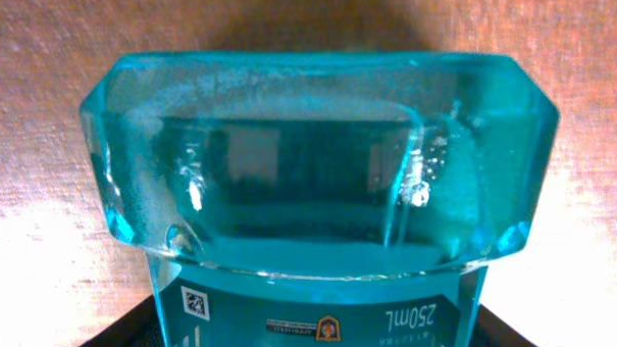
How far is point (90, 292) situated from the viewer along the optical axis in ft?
0.340

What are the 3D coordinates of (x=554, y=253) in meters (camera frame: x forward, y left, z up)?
(0.094, -0.070, -0.023)

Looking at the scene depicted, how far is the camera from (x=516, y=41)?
0.245 feet

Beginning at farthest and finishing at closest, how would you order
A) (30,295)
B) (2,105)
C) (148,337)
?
(30,295), (2,105), (148,337)

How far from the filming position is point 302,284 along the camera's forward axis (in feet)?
0.181

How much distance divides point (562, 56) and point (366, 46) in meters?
0.045

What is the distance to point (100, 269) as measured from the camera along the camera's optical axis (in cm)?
10.1

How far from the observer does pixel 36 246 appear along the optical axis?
98mm

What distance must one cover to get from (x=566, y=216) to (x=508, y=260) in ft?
0.063

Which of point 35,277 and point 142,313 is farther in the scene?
point 35,277

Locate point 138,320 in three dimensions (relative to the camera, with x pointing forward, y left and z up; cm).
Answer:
(6.7, 3.5, -3.0)

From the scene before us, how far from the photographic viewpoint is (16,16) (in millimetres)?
76

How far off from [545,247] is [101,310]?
5.39 inches

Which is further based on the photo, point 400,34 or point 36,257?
point 36,257

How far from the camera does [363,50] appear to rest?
7.6 centimetres

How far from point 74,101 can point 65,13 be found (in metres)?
0.020

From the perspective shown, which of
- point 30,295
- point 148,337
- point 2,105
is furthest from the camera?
point 30,295

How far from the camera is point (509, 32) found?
74 mm

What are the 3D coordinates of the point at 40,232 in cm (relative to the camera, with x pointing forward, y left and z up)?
(9.6, 7.9, -1.7)

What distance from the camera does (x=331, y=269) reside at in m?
0.055

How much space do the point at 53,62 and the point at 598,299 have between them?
0.537 ft
